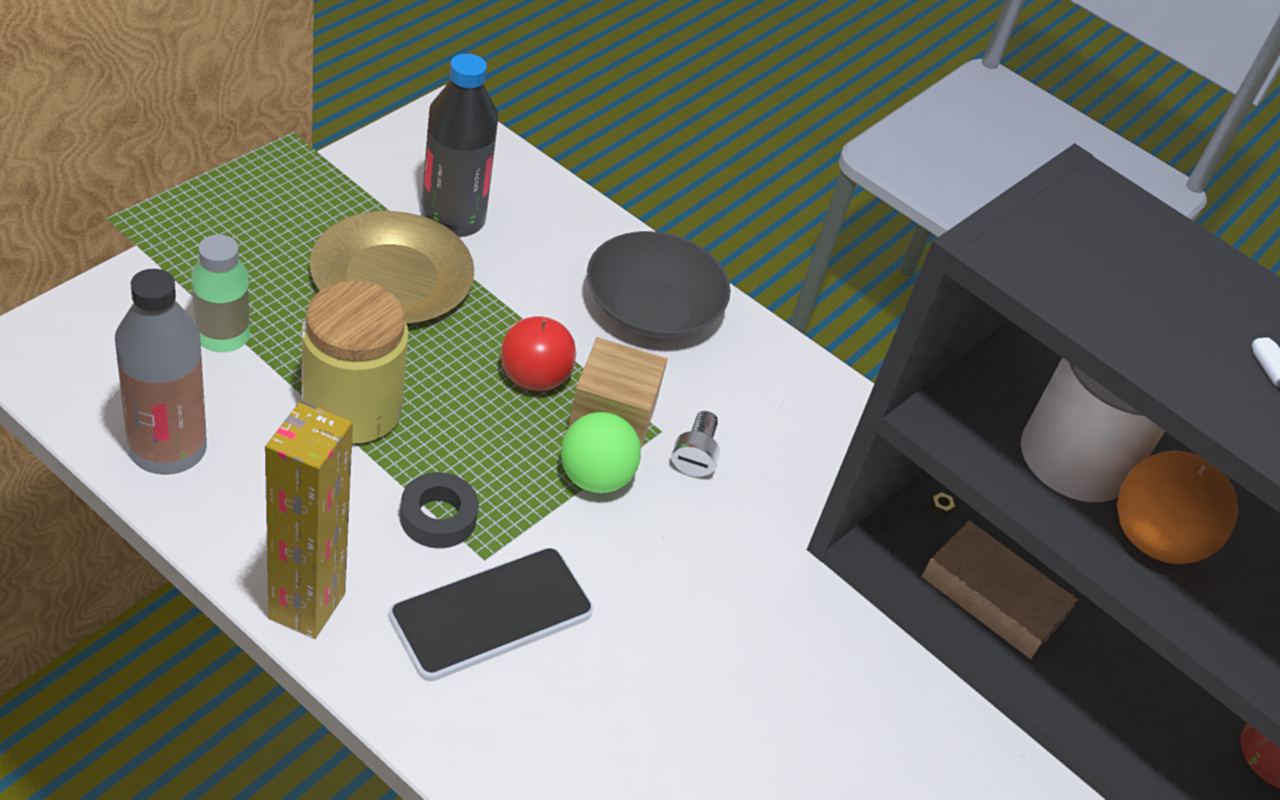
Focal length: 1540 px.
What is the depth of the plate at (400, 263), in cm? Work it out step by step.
Real span ≈ 14.1 cm
Opposite edges: (322, 235), (469, 289)
Span in the image = √((469 − 322)² + (289 − 235)²) = 157 px
Depth = focal length × real span / span in the image = 1540 × 14.1 / 157 = 138.3 cm
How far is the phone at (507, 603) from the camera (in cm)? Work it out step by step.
Real span ≈ 14.1 cm
Opposite edges: (404, 645), (575, 577)
Span in the image = √((575 − 404)² + (645 − 577)²) = 184 px
Depth = focal length × real span / span in the image = 1540 × 14.1 / 184 = 118.0 cm
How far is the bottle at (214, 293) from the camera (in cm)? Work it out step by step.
Real span ≈ 4.4 cm
Opposite edges: (192, 295), (248, 291)
Span in the image = √((248 − 192)² + (295 − 291)²) = 56 px
Depth = focal length × real span / span in the image = 1540 × 4.4 / 56 = 121.0 cm
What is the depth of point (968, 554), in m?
1.21
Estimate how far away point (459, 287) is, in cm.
135.1
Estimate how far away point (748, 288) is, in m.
2.71
